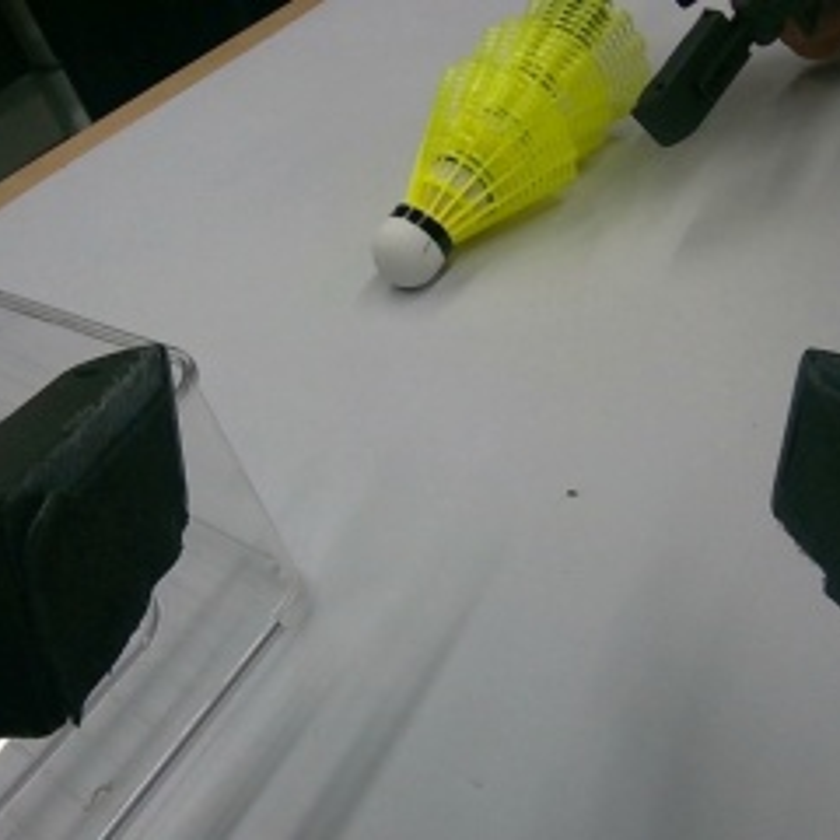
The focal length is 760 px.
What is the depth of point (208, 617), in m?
0.20
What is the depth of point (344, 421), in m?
0.24
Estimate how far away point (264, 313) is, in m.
0.30
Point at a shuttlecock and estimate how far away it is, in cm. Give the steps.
Position in the image: (530, 99)
Edges: (441, 80), (554, 194)
Size in pixels = √((554 - 441)² + (194 - 80)²) = 161 px
Physical size ≈ 6.4 cm
Distance from the camera = focal length · physical size / size in pixels = 760 · 6.4 / 161 = 30.2 cm
